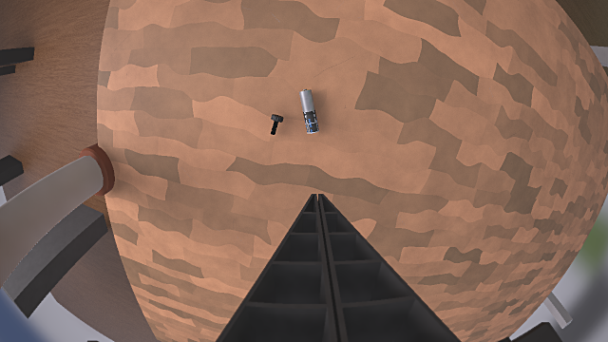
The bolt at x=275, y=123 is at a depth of 26.7 centimetres.
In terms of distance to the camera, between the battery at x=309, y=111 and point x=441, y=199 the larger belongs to point x=441, y=199.
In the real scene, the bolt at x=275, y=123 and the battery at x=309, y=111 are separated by 4.2 centimetres, point to point.
